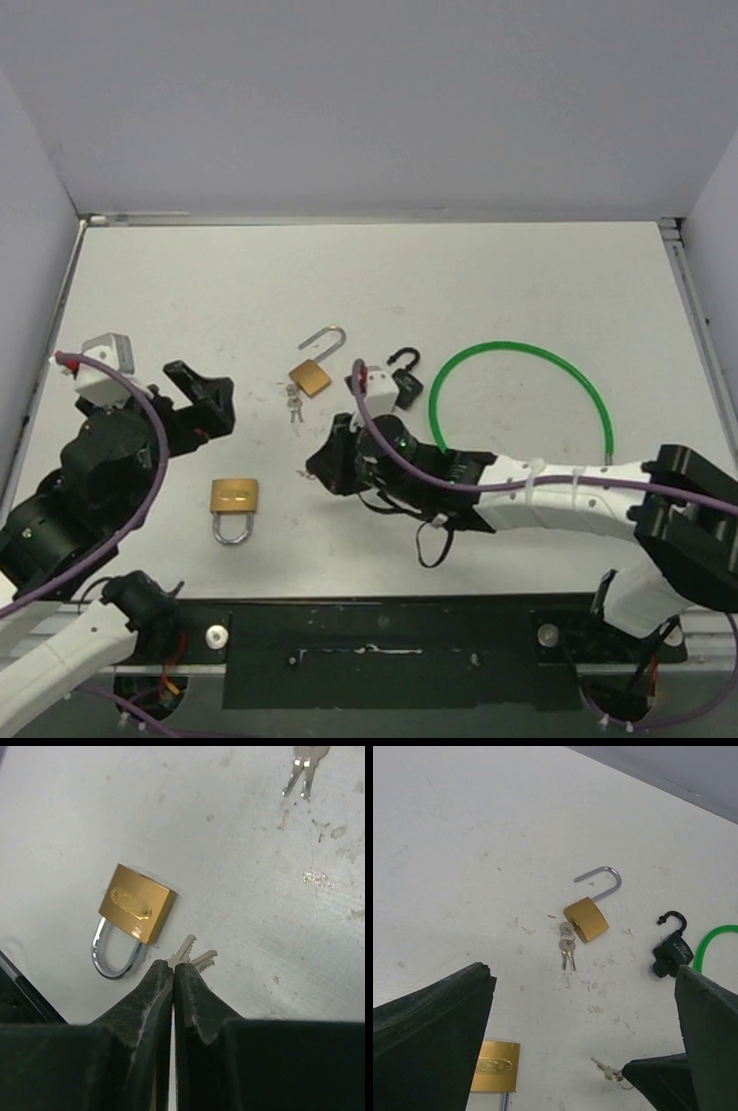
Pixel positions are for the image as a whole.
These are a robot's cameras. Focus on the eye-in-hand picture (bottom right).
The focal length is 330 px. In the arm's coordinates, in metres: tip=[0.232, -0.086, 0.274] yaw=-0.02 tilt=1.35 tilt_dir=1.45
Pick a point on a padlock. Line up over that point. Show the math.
Padlock: pixel (587, 921)
Going straight down, the gripper lands at: (487, 1039)
Error right in the picture ≈ 0.112 m
Error up in the picture ≈ 0.166 m
Picture right, in the arm's axes = (cos(yaw), sin(yaw)) = (cos(-0.02), sin(-0.02)) = (1.000, -0.020)
Picture up, in the arm's axes = (-sin(yaw), cos(yaw)) = (0.020, 1.000)
Move = error right · picture right + error up · picture up = 0.112 · (1.000, -0.020) + 0.166 · (0.020, 1.000) = (0.115, 0.164) m
New position = tip + move = (0.232, -0.086) + (0.115, 0.164) = (0.347, 0.078) m
Length of the move = √(0.115² + 0.164²) = 0.200 m
Lined up before the move (within 0.02 m)? 0.200 ≥ 0.02, so no
